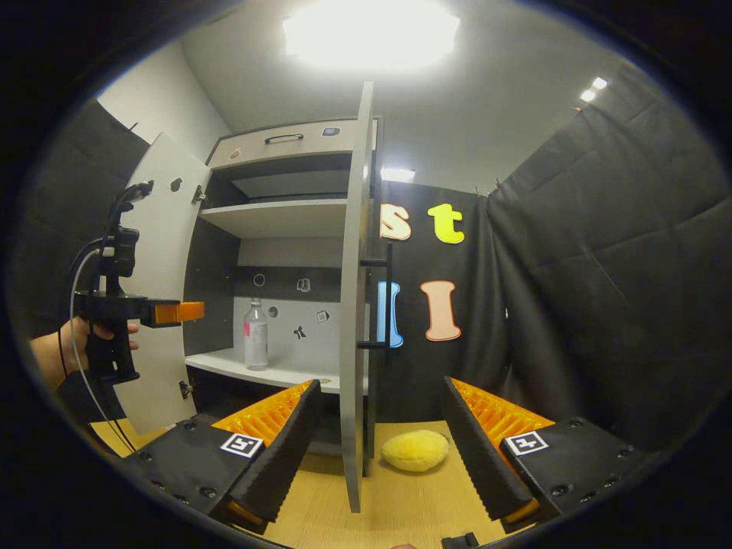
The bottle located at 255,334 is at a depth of 0.564 m.
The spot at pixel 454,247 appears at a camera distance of 1.161 m.
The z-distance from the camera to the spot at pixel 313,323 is 0.784 m.
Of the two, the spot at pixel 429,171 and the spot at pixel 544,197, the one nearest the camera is the spot at pixel 544,197.
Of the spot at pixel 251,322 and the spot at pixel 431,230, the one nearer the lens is the spot at pixel 251,322.
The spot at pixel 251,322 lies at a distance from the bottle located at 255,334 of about 0.034 m.
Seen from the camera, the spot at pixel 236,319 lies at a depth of 0.783 m.
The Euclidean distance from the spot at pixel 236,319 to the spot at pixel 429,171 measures 2.698 m.
